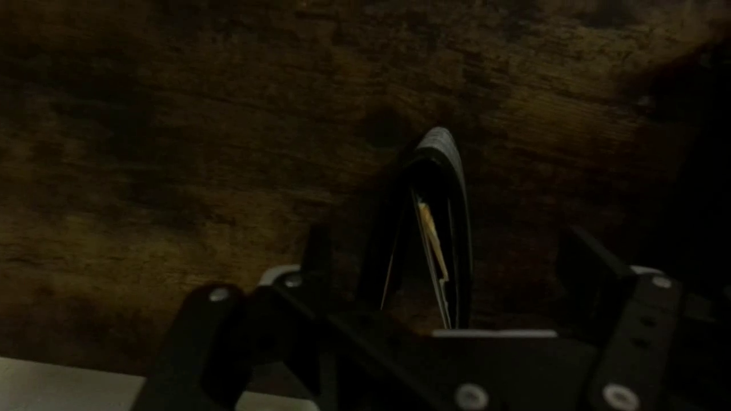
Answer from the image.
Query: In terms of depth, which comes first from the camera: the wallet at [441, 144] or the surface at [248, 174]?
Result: The wallet at [441, 144]
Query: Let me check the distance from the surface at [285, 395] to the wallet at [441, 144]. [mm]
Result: 240 mm
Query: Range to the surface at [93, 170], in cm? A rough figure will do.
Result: 27 cm
